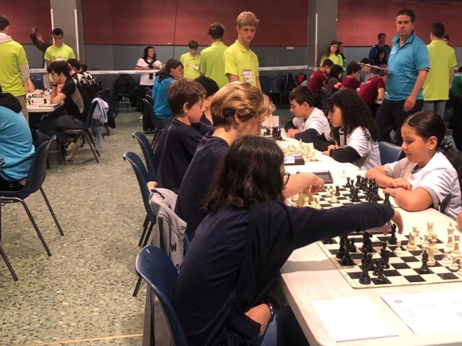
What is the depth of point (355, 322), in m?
1.36
